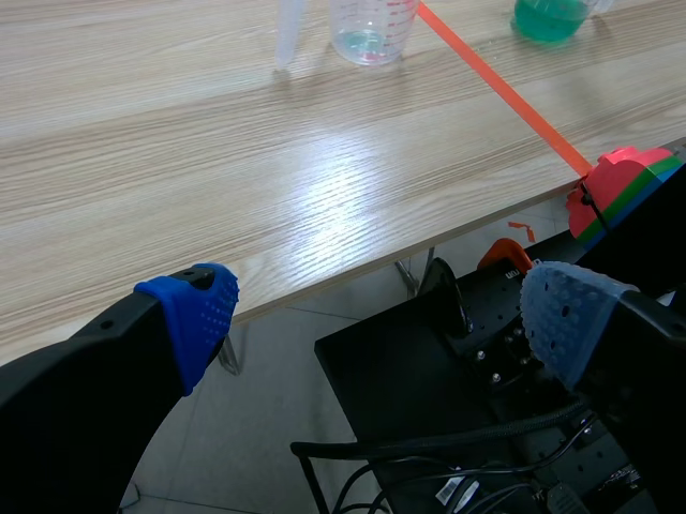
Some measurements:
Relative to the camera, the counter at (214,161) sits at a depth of 32.5 cm.
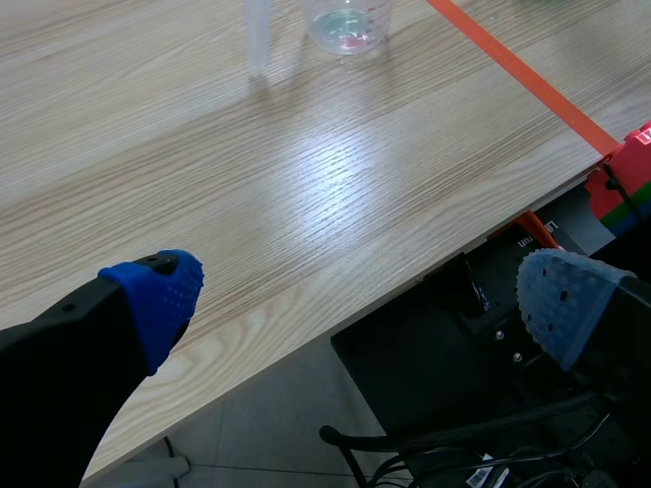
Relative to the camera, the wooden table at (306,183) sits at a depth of 29.5 cm.
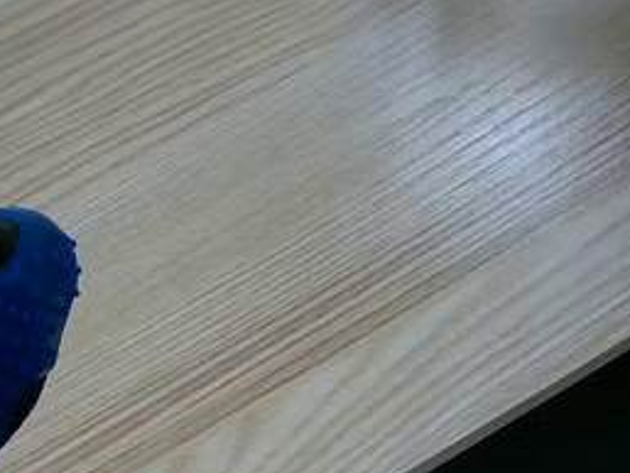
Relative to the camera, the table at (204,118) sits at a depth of 29.7 cm.
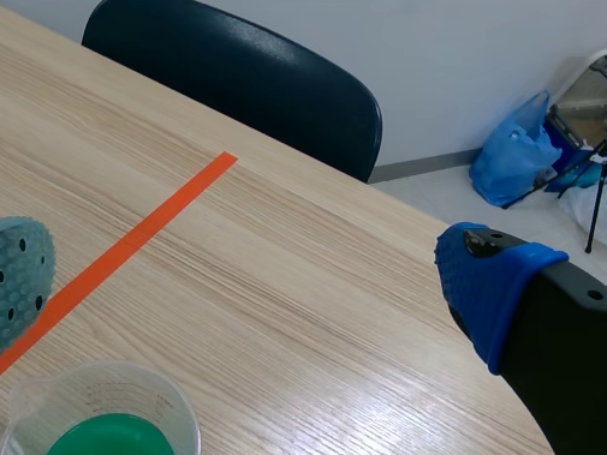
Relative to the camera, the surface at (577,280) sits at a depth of 8.0 cm.
